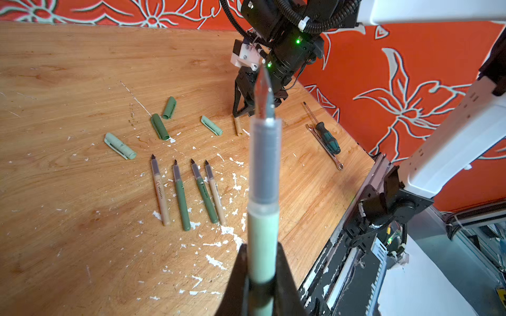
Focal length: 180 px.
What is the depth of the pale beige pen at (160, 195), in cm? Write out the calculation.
Real span ≈ 12.3 cm
Edges: (152, 154), (167, 225)
Span in pixels = √((167 − 152)² + (225 − 154)²) = 73 px
Depth = focal length × real span / span in pixels = 180 × 12.3 / 73 = 30.3 cm
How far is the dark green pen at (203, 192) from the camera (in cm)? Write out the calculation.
Real span ≈ 12.3 cm
Edges: (191, 159), (215, 223)
Span in pixels = √((215 − 191)² + (223 − 159)²) = 68 px
Depth = focal length × real span / span in pixels = 180 × 12.3 / 68 = 32.6 cm
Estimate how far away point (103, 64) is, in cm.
38.8
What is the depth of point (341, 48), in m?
0.648
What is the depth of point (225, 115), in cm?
45.4
